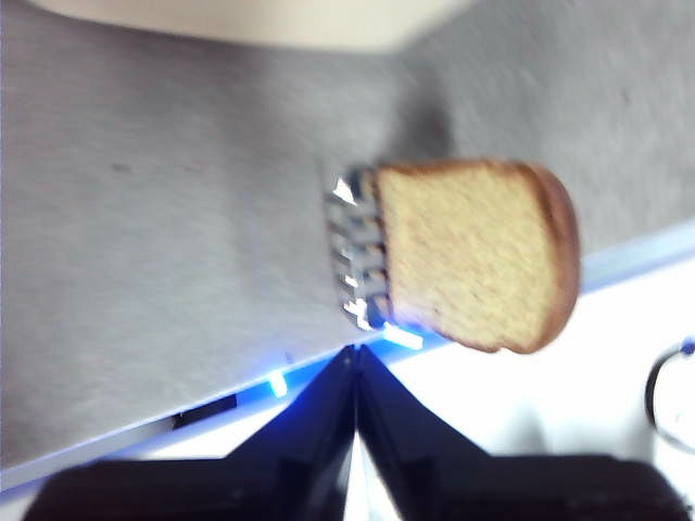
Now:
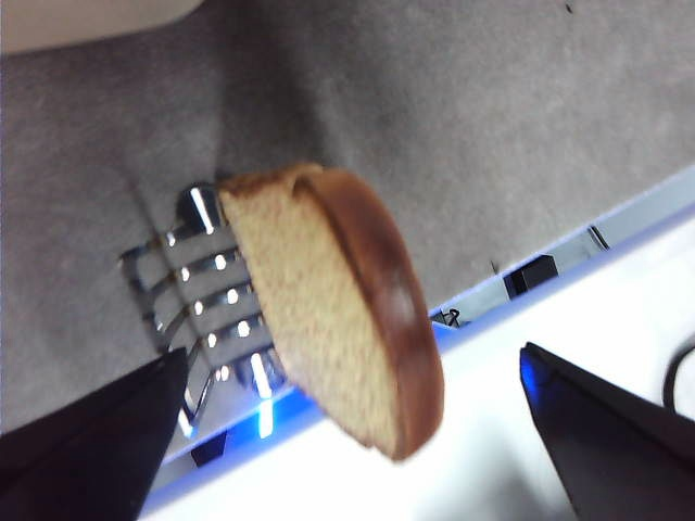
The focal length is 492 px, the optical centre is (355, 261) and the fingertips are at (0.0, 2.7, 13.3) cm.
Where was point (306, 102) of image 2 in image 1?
[447, 123]
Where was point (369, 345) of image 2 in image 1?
[540, 270]
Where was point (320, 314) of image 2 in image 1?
[486, 255]
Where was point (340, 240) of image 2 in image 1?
[542, 201]
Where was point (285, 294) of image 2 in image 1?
[439, 245]
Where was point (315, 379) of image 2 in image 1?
[446, 309]
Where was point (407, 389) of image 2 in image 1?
[563, 296]
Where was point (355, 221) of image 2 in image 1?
[555, 191]
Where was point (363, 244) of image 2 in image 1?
[560, 206]
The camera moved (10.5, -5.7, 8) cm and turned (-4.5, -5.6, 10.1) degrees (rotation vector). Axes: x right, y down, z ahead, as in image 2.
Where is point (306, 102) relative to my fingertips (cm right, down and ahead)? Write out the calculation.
Match in image 1: (447, 123)
Lens distortion: small
Without the rotation = (447, 123) rotated by (4.5, 5.6, -10.1) degrees = (470, 58)
Parallax in x = 470 - 306 = 164 px
Pixels from centre = 470 - 355 = 115 px
Depth = (focal length * move right - pixels from centre * move ahead) / parallax = (492 * 10.5 - 115 * 8) / 164 = (5166 - 920) / 164 = 4246 / 164 = 25.9 cm
Right of the camera = (x - centre x) * depth / focal length = (306 - 355) * 25.9 / 492 = -2.6 cm
Down from the camera = (y - centre y) * depth / focal length = (102 - 261) * 25.9 / 492 = -8.4 cm
From the fingertips = (right, down, depth) - fingertips = (-2.6, -8.4, 25.9) - (0.0, 2.7, 13.3) = (-2.6, -11.1, 12.6) cm
If I closed now, would that point be between the fingertips? no
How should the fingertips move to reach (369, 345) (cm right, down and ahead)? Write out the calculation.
Match in image 1: (540, 270)
Lens distortion: small
Without the rotation = (540, 270) rotated by (4.5, 5.6, -10.1) degrees = (593, 192)
Parallax in x = 593 - 369 = 224 px
Pixels from centre = 593 - 355 = 238 px
Depth = (focal length * move right - pixels from centre * move ahead) / parallax = (492 * 10.5 - 238 * 8) / 224 = (5166 - 1904) / 224 = 3262 / 224 = 14.6 cm
Right of the camera = (x - centre x) * depth / focal length = (369 - 355) * 14.6 / 492 = 0.4 cm
Down from the camera = (y - centre y) * depth / focal length = (345 - 261) * 14.6 / 492 = 2.5 cm
From the fingertips = (right, down, depth) - fingertips = (0.4, 2.5, 14.6) - (0.0, 2.7, 13.3) = (0.4, -0.2, 1.3) cm
If I closed now, would that point be between the fingertips? maybe
